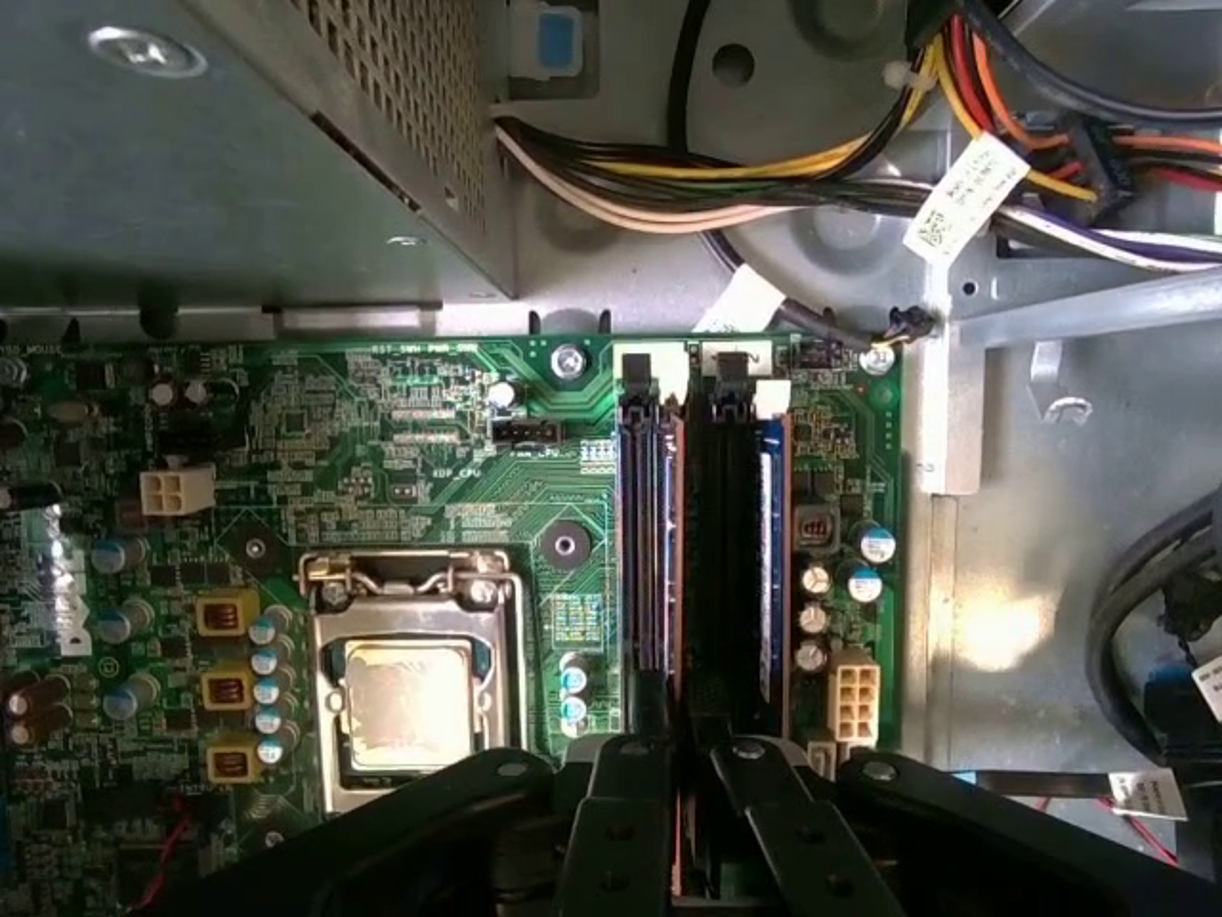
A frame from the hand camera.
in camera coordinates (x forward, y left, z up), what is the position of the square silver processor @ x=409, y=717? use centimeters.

(18.1, 4.9, -6.0)

